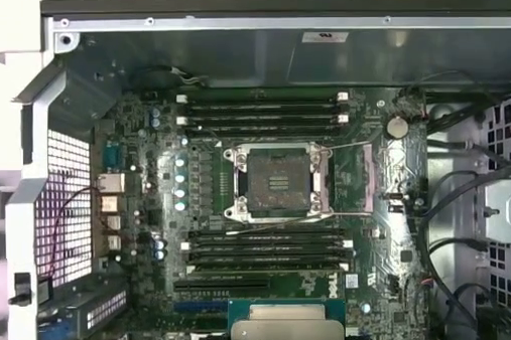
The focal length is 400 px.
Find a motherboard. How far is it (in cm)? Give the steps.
Position in the image: (241, 193)
Edge pixels: (98, 241), (413, 234)
Span in the image = √((413 - 98)² + (241 - 234)²) = 315 px
Real span ≈ 29.5 cm
Depth = focal length × real span / span in the image = 400 × 29.5 / 315 = 37.5 cm
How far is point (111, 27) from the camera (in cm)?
23.2
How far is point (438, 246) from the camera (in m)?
0.385
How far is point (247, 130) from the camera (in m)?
0.380
